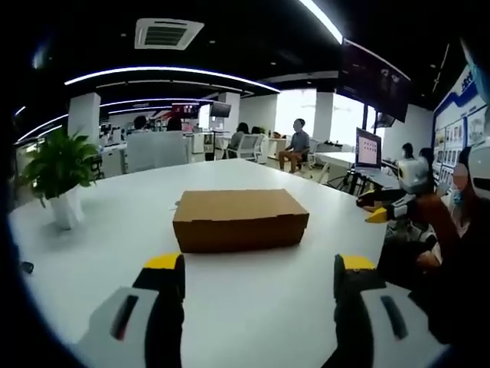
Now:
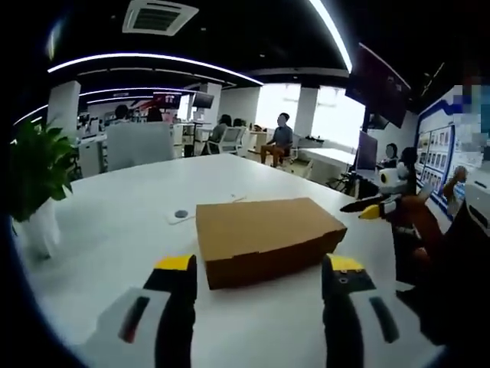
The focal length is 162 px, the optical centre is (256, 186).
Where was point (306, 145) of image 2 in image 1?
[325, 150]
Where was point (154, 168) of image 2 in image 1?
[168, 170]
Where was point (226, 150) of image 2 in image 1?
[244, 157]
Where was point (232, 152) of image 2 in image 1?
[250, 158]
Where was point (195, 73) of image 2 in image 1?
[212, 84]
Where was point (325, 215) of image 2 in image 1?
[291, 202]
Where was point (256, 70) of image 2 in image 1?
[271, 77]
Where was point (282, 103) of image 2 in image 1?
[300, 109]
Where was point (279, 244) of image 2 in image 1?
[234, 217]
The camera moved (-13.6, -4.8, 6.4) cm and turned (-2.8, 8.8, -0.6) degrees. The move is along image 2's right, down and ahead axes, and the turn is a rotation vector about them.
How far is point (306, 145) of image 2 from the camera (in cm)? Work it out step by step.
Same point in image 1: (325, 150)
Lens distortion: too large to triangulate
Depth ≈ 486.7 cm
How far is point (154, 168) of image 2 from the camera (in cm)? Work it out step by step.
Same point in image 1: (168, 170)
Lens distortion: too large to triangulate
Depth ≈ 72.8 cm
